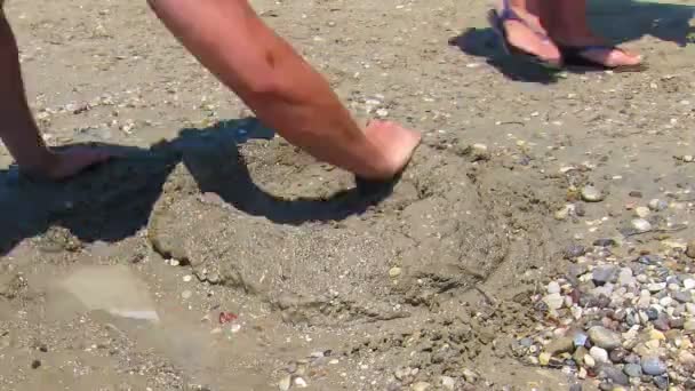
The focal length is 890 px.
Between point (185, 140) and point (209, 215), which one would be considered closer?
point (209, 215)

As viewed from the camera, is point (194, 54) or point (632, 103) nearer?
point (194, 54)

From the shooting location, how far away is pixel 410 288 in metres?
2.25

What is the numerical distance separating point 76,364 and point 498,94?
188 cm

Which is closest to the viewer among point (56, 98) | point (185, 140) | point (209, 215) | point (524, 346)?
point (524, 346)

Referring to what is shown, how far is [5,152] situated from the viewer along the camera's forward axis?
121 inches

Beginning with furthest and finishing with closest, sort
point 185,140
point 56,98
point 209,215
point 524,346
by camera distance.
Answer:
1. point 56,98
2. point 185,140
3. point 209,215
4. point 524,346

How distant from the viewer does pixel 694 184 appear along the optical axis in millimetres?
2584

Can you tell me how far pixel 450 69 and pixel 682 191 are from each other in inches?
51.3

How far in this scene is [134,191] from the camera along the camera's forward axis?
277cm

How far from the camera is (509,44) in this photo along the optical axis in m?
3.42

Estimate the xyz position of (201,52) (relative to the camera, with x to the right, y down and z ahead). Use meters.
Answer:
(-0.34, -0.33, 2.08)

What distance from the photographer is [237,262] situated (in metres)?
2.38

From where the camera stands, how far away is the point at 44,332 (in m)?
2.29

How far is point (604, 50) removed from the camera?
3.52 metres

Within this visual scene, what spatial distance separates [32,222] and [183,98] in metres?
0.95

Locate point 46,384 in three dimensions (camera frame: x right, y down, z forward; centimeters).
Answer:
(-71, 45, 210)

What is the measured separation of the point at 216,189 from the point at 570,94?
1.42 m

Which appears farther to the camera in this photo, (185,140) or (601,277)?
(185,140)

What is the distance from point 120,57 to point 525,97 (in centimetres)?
182

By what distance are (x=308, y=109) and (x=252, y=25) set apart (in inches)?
9.7

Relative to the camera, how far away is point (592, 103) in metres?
3.22

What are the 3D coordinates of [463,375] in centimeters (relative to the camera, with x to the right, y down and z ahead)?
(26, 41, 201)
